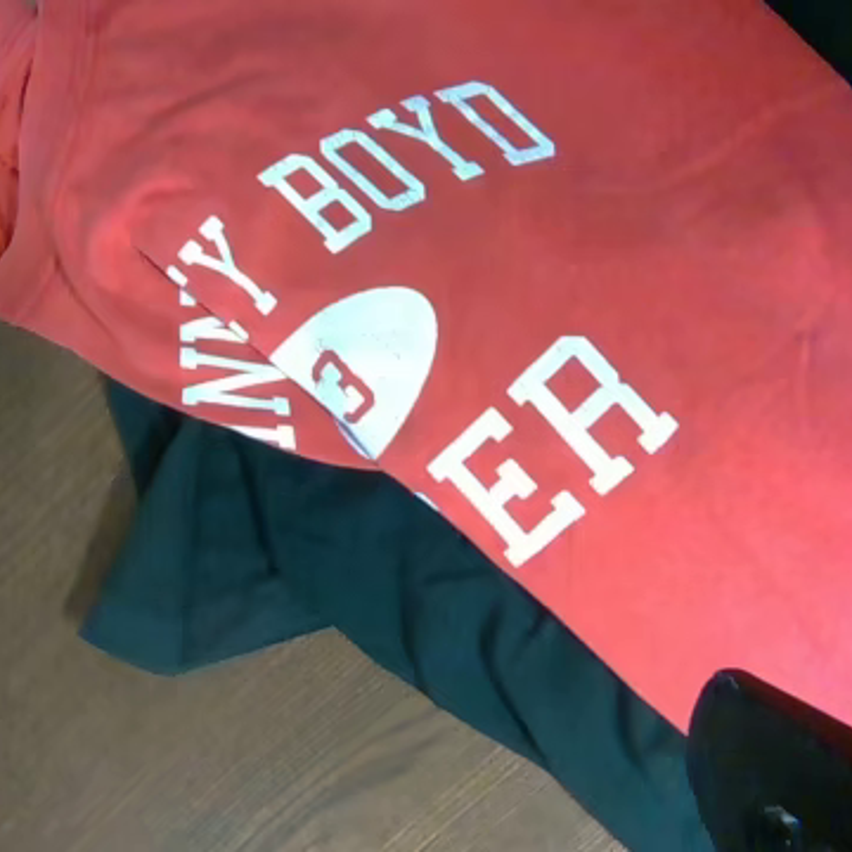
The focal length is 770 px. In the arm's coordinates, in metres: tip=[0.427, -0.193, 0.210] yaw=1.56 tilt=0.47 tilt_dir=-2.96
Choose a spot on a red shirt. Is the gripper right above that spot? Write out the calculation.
Red shirt: at (649, 282)
Going straight down, the gripper lands at: (385, 528)
Error right in the picture ≈ 0.093 m
Error up in the picture ≈ 0.090 m
Picture right, in the arm's axes = (cos(yaw), sin(yaw)) = (cos(1.56), sin(1.56)) = (0.011, 1.000)
Picture up, in the arm's axes = (-sin(yaw), cos(yaw)) = (-1.000, 0.011)
Move = error right × picture right + error up × picture up = 0.093 × (0.011, 1.000) + 0.090 × (-1.000, 0.011) = (-0.089, 0.094) m
Goal = tip + move = (0.427, -0.193) + (-0.089, 0.094) = (0.338, -0.099) m
Length of the move = √((-0.089)² + 0.094²) = 0.129 m
Lined up (within 0.02 m)? 0.129 ≥ 0.02, so no
